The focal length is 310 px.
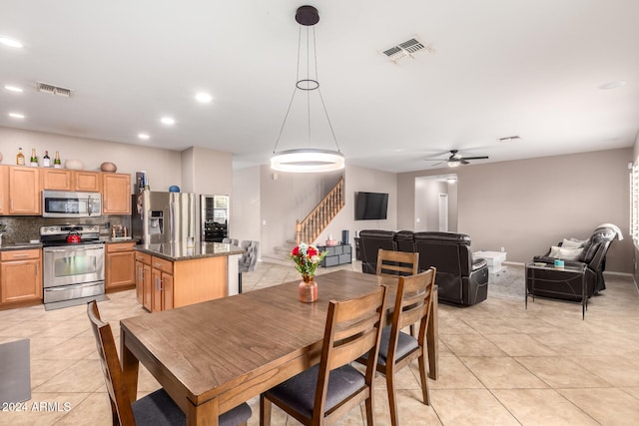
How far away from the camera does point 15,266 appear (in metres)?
4.38

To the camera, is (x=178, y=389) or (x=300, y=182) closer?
(x=178, y=389)

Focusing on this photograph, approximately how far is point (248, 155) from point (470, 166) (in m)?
6.24

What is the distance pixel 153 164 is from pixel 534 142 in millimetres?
7630

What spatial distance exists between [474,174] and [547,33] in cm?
702

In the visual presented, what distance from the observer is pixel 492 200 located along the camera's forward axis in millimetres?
8578

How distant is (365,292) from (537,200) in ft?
24.9

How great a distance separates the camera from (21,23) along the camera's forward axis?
224 cm

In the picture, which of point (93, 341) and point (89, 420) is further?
point (93, 341)

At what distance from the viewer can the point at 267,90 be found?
11.4ft

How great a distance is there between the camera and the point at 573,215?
734cm

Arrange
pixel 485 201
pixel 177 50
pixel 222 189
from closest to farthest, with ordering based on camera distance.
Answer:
pixel 177 50 → pixel 222 189 → pixel 485 201

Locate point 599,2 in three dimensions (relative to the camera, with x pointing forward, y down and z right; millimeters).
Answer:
(2035, -1383, 1839)

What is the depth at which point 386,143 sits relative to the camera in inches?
242

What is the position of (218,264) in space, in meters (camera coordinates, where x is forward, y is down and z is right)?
(3.72, 0.62, -1.22)

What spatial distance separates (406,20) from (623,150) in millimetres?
7506

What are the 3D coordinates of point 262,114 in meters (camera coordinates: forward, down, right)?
(4.29, -1.37, -0.79)

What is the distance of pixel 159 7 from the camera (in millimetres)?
2066

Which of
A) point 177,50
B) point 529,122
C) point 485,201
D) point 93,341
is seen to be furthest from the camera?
point 485,201

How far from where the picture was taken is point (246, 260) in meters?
4.72

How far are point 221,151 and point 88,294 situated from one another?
3515 millimetres

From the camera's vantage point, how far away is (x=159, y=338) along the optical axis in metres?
1.52

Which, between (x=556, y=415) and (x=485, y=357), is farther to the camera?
(x=485, y=357)
